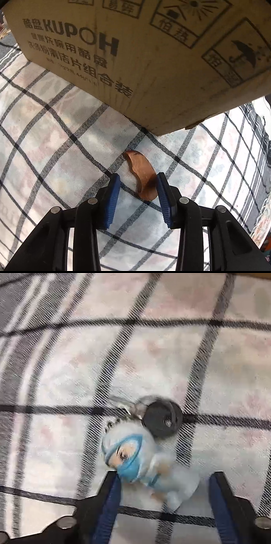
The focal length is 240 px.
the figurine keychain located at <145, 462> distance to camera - 11 cm
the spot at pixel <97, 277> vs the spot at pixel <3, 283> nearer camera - the spot at pixel <97, 277>
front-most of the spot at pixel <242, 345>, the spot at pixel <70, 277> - the spot at pixel <242, 345>
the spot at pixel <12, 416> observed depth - 16 cm
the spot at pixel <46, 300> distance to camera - 16 cm
